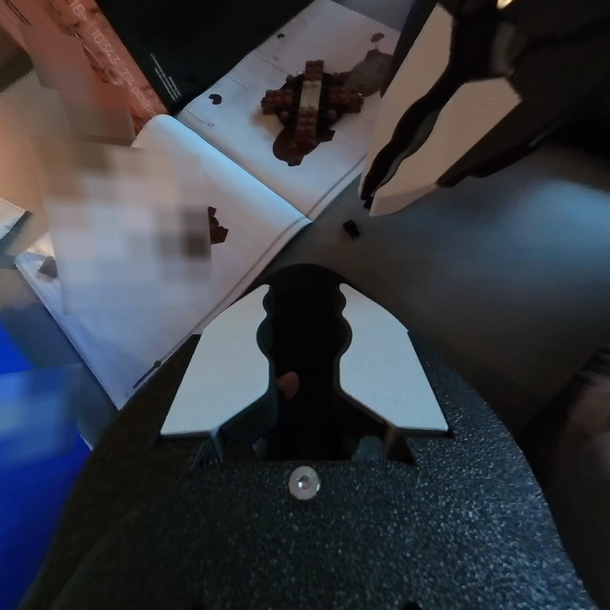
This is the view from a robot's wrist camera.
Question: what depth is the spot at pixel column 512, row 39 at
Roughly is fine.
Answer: 10 centimeters

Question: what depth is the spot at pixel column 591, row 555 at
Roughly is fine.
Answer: 12 centimeters

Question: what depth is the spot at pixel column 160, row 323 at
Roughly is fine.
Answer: 19 centimeters

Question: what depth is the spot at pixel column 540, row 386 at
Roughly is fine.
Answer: 15 centimeters

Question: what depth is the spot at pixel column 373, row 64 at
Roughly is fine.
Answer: 23 centimeters

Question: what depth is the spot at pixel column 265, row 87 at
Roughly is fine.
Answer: 24 centimeters

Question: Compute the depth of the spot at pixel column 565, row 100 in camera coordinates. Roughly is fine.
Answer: 9 centimeters

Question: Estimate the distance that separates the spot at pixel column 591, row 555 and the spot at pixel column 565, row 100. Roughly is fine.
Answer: 19 centimeters

